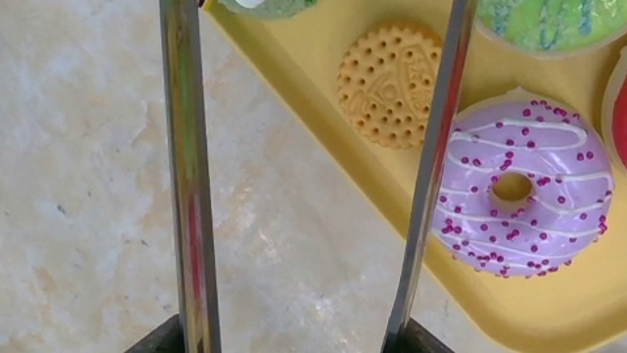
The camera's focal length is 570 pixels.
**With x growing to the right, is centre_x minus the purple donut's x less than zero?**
Yes

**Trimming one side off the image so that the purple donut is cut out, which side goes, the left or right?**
Right

